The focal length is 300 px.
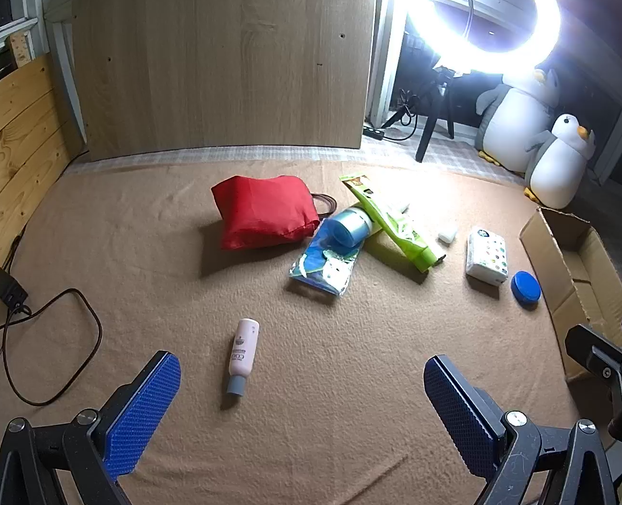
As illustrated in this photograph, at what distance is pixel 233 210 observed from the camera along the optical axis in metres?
0.32

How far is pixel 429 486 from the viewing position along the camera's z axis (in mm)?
185

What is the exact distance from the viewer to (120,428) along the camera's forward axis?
6.0 centimetres

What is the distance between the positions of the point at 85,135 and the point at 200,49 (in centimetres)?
31.9

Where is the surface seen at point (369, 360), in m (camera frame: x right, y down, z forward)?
(0.057, 0.103, 0.267)

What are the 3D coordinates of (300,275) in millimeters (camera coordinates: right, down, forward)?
(-11, 25, 312)

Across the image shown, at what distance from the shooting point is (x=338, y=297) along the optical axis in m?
0.31

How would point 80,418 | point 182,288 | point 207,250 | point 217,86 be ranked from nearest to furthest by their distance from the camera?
point 80,418 < point 182,288 < point 207,250 < point 217,86

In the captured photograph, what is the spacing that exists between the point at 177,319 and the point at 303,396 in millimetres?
151

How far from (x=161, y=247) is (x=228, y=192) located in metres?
0.11

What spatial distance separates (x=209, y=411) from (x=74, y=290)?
23.8 centimetres

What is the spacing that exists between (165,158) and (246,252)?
293mm

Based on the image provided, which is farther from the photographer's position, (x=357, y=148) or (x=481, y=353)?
(x=357, y=148)

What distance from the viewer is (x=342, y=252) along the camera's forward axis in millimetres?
343

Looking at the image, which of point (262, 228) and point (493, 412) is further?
point (262, 228)

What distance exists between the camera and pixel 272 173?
447 millimetres

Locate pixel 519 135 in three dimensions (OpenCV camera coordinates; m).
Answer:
(0.435, -0.249, 0.466)

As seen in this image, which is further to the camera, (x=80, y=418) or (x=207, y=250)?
(x=207, y=250)

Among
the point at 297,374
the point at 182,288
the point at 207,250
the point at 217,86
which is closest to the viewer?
the point at 297,374

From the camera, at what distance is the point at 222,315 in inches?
11.35

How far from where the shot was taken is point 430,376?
10.1 cm

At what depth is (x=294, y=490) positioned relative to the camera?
184 millimetres

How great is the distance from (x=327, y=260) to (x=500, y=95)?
21.71 inches
